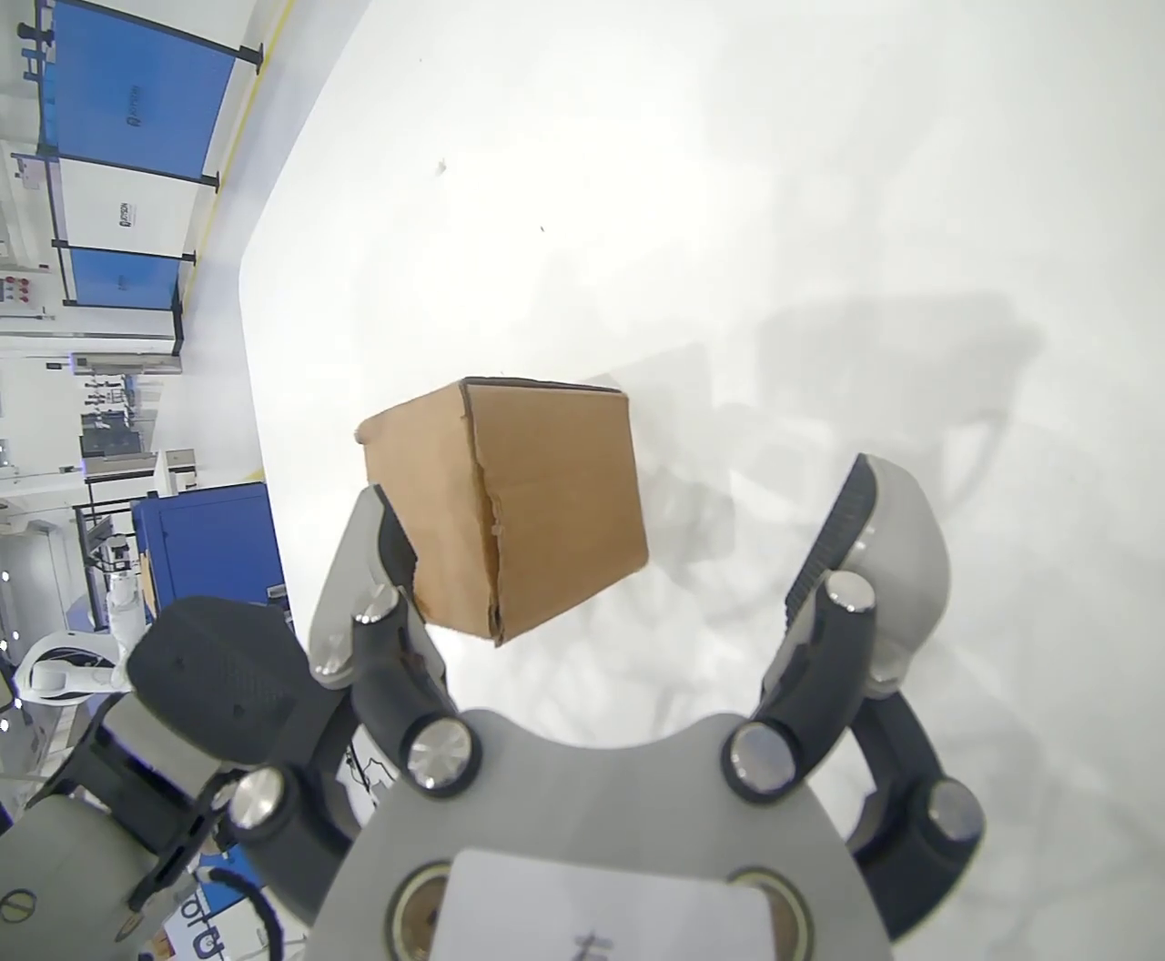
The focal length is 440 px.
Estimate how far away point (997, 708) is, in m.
0.12
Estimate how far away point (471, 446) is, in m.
0.13
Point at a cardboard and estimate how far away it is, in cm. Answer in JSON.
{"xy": [511, 485], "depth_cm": 14.1}
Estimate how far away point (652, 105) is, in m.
0.17
